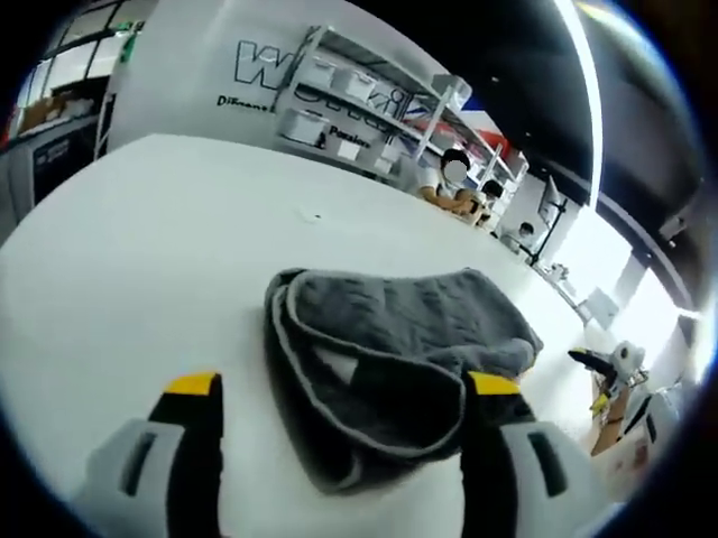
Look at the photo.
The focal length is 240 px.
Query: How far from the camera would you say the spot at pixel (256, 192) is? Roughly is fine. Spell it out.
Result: thirty-nine centimetres
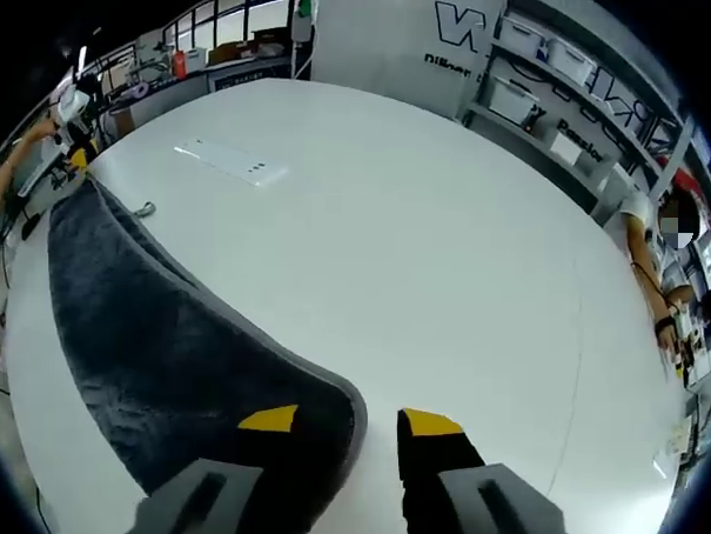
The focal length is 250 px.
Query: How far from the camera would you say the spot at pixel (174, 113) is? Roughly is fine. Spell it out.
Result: fifty-three centimetres
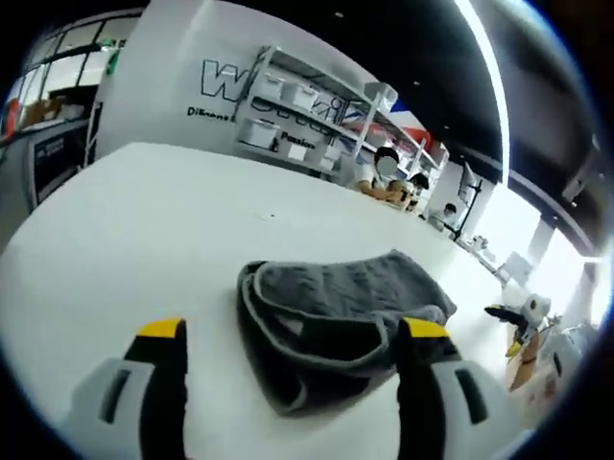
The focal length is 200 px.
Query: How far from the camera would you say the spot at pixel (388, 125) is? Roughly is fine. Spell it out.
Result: two hundred seventy-nine centimetres
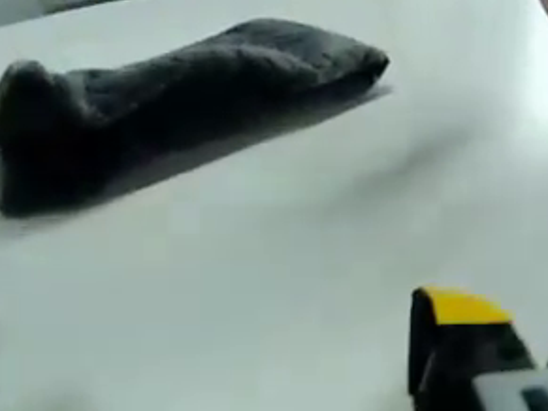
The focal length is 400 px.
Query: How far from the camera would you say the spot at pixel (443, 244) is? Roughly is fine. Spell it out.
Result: twenty centimetres
